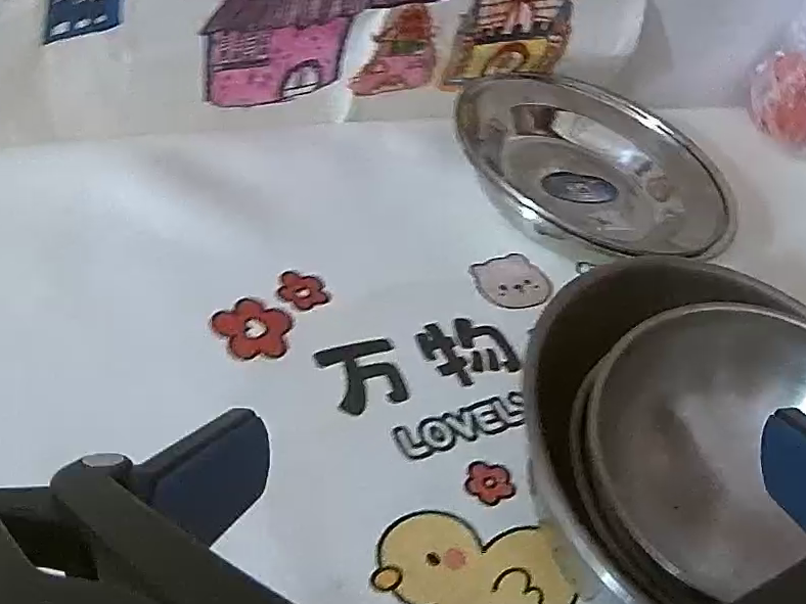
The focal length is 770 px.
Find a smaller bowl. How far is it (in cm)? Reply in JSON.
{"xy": [722, 428], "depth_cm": 25.7}
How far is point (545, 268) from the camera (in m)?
0.38
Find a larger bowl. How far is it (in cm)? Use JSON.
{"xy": [558, 377], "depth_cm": 23.7}
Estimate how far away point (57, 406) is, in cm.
22.6
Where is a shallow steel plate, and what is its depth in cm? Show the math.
Position in the image: (594, 168)
Edges: (454, 116), (735, 219)
Size in the image = √((735 − 454)² + (219 − 116)²) = 299 px
Physical size ≈ 16.7 cm
Distance = focal length × physical size ÷ size in the image = 770 × 16.7 ÷ 299 = 43.0 cm
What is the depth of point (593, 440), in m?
0.22
